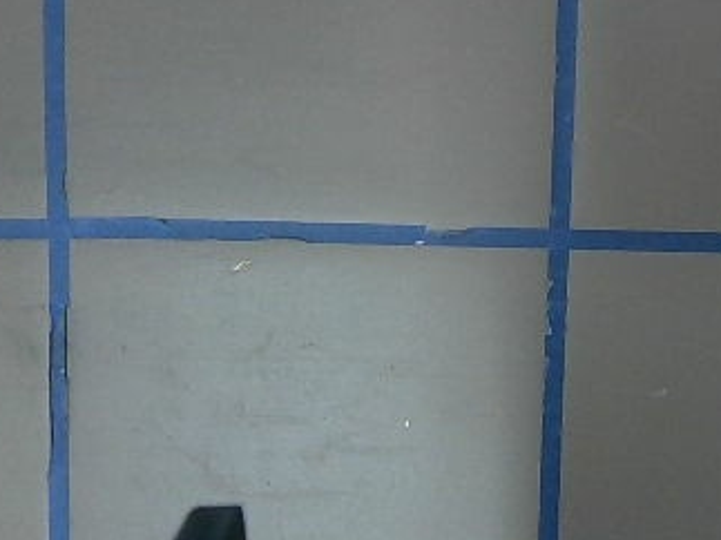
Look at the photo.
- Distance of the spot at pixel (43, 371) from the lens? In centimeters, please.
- Approximately 52.8 cm
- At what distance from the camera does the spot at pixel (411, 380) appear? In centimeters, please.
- Approximately 50.5 cm
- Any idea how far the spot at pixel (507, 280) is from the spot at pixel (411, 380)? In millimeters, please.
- Approximately 67 mm
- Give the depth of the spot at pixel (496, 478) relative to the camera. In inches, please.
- Approximately 19.9 in
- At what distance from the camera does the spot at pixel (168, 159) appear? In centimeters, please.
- Approximately 51.0 cm
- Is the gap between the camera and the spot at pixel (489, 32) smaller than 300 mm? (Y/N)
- N
